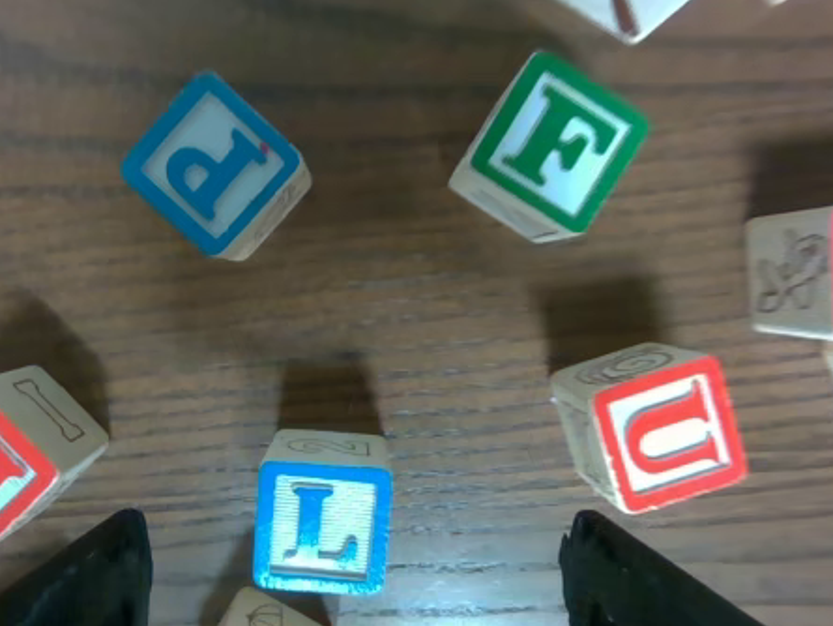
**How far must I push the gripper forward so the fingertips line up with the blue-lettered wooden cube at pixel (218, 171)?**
0.062 m forward.

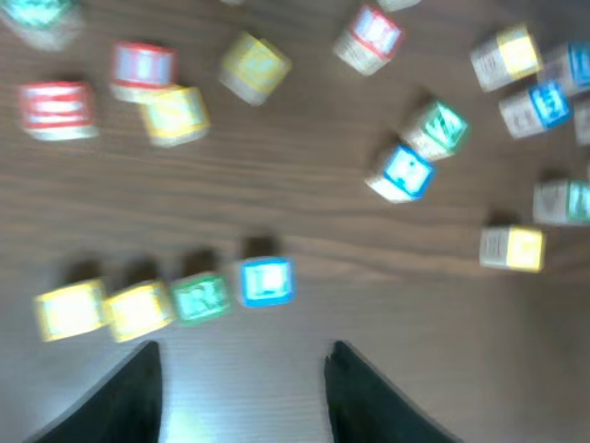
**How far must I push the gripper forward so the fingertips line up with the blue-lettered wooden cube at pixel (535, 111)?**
0.256 m forward.

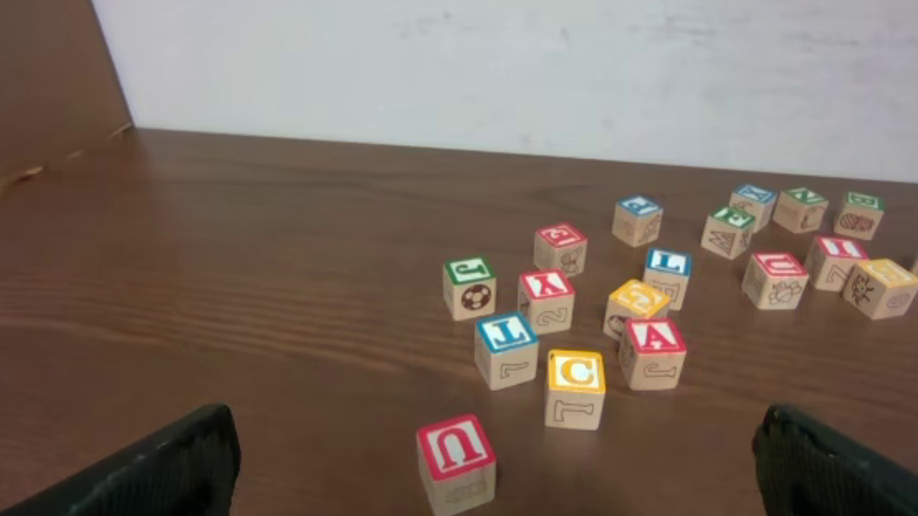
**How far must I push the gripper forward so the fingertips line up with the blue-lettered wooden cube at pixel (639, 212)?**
0.340 m forward.

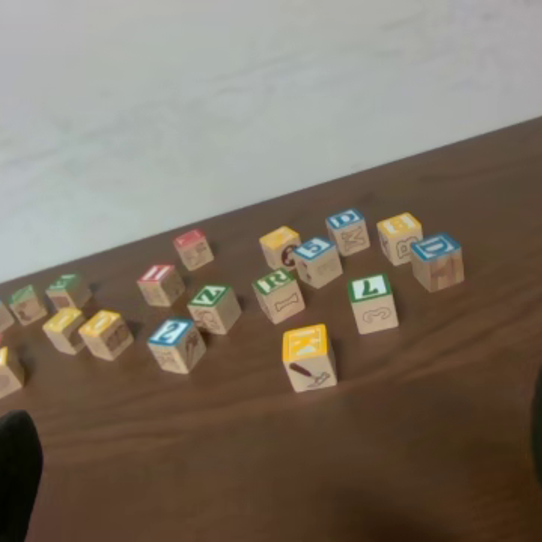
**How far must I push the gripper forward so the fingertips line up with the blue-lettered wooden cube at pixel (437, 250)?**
0.273 m forward.

